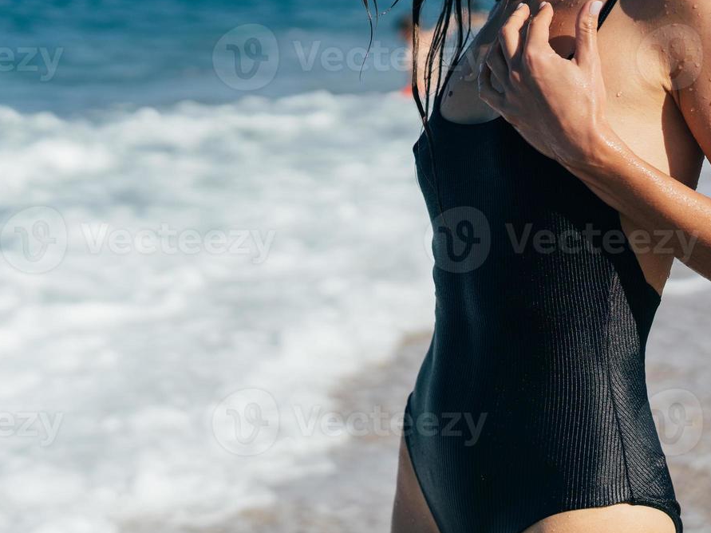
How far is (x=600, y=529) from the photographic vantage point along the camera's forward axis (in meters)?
1.57

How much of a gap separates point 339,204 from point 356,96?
4954 mm

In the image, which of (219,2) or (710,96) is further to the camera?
(219,2)

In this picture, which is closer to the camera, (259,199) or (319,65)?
(259,199)

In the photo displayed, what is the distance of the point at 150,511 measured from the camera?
4190mm

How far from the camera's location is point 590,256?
1.58 m

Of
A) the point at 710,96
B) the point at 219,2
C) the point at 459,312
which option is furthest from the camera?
the point at 219,2

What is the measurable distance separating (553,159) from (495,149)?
90 mm

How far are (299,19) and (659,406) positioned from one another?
17.8 meters

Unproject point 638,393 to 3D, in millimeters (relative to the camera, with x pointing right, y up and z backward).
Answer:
(424, -191, -1674)

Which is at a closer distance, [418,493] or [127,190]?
[418,493]

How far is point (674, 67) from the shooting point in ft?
4.90

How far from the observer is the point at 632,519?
1581 mm

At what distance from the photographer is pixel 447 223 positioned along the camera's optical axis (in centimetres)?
168

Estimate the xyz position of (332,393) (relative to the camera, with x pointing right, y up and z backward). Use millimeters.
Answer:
(-109, -596, -5150)

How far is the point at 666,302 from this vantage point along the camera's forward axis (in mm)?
6084

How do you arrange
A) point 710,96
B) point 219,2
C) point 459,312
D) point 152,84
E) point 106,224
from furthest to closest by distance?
point 219,2 > point 152,84 > point 106,224 > point 459,312 > point 710,96

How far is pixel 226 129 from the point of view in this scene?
11017 millimetres

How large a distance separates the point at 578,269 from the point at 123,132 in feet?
32.1

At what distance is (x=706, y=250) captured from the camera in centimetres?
148

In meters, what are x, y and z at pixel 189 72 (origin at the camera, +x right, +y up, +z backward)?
(-2.35, 2.76, -15.49)

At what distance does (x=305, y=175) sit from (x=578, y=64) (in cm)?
762

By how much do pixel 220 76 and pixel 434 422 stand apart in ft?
46.3
